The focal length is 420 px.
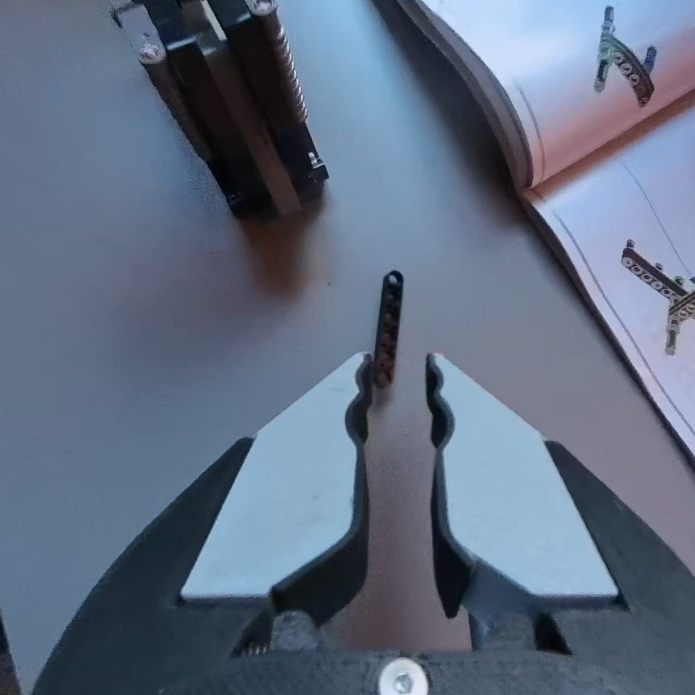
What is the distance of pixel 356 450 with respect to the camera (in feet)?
0.30

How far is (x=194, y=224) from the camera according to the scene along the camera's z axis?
0.19 meters

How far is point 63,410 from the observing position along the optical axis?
17.6 centimetres

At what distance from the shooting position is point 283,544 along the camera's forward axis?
0.07m

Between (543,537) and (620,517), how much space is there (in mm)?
16

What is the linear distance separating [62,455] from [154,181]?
0.376ft

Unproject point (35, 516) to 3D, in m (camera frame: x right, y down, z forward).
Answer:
(-0.116, 0.066, 0.169)

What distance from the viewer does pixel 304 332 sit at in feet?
0.57

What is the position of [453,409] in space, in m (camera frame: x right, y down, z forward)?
(0.027, 0.016, 0.101)

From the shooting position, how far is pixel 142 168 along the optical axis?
0.19m

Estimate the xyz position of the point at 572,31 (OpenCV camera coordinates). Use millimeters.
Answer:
(82, -111, 156)

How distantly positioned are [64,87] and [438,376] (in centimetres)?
19.9

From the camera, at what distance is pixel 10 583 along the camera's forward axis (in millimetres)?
164

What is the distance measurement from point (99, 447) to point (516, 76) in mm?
206

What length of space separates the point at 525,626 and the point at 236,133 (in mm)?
151

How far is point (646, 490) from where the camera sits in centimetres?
14.7

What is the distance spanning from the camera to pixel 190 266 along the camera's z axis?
184mm

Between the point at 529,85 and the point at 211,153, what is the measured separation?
112 mm
